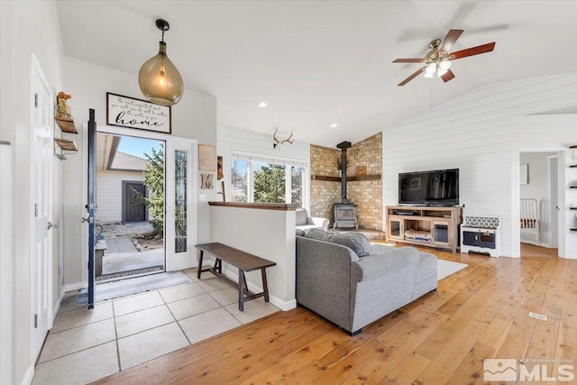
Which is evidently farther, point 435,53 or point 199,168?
point 199,168

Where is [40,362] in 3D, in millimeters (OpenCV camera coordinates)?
(-1777, 1212, 1730)

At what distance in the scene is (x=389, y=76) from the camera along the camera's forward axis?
4.19 metres

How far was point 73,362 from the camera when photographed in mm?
1739

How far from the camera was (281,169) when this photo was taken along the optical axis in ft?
21.9

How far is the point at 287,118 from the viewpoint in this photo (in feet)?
17.5

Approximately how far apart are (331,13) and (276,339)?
3.34 m

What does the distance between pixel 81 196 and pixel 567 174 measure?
25.7 ft

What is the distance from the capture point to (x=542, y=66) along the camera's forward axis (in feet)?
13.0

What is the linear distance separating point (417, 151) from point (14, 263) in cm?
686

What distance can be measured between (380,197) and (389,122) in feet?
6.82

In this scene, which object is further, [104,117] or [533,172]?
[533,172]

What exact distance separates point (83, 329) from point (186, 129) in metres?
2.84

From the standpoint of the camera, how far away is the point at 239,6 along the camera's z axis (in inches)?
98.3

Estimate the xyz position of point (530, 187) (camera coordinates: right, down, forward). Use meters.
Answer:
(5.85, -0.11, 5.85)

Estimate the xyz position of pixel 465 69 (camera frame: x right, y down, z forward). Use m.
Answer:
(3.20, -2.22, 4.38)

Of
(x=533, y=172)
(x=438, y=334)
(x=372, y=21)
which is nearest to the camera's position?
(x=438, y=334)

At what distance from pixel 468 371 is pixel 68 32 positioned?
4838mm

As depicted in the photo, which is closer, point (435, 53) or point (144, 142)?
point (435, 53)

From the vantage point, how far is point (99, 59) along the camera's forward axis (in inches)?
122

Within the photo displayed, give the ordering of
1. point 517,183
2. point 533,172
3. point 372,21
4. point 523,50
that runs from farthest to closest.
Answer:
point 533,172 → point 517,183 → point 523,50 → point 372,21

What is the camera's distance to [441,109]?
564cm

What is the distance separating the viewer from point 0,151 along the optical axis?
1.19 m
